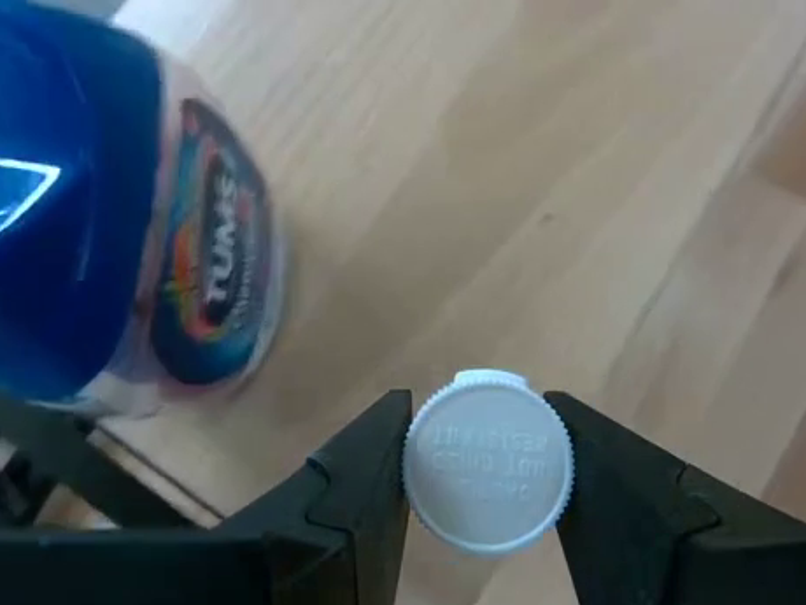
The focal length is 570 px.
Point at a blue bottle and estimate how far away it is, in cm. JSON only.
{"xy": [37, 209], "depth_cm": 7.9}
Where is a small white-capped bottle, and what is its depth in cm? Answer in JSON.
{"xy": [486, 460], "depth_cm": 8.6}
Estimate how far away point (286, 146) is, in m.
0.172
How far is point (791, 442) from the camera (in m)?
0.282
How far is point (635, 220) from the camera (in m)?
0.157
